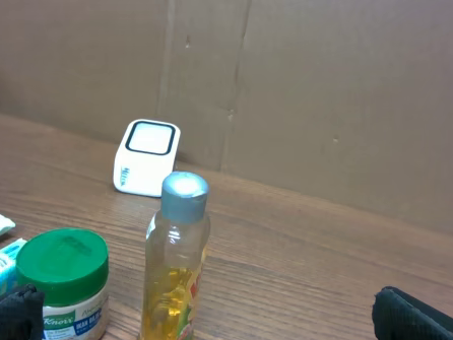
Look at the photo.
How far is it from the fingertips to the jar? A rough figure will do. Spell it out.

Nineteen centimetres.

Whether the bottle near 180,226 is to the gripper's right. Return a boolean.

False

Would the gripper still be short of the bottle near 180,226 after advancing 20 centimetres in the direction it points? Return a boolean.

False

